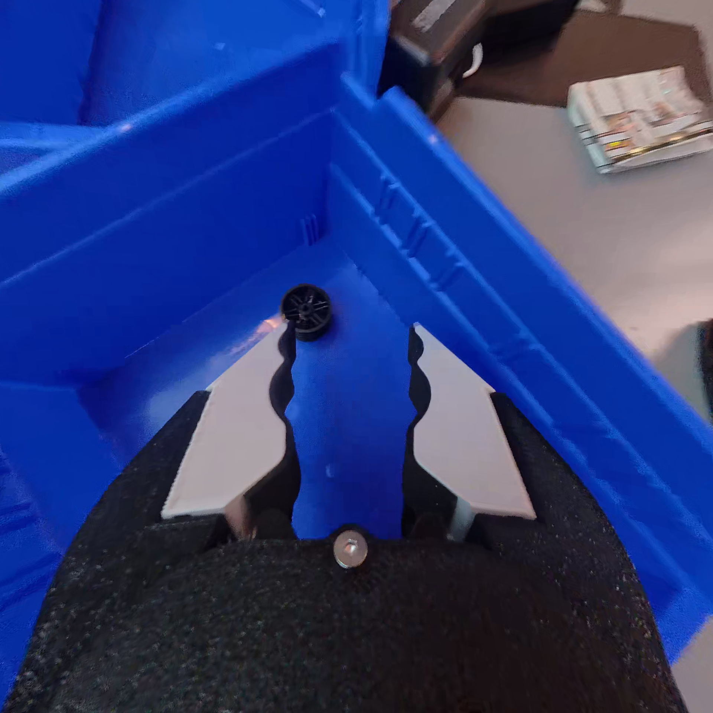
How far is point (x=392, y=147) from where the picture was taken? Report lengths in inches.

4.8 inches.

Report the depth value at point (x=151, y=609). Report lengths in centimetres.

4.5 centimetres.

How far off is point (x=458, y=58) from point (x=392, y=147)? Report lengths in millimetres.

Approximately 133 millimetres.

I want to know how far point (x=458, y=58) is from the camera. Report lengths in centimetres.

19.0 centimetres, roughly.

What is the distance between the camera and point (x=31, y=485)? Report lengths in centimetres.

Looks like 12.3 centimetres.

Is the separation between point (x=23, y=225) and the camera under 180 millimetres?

yes

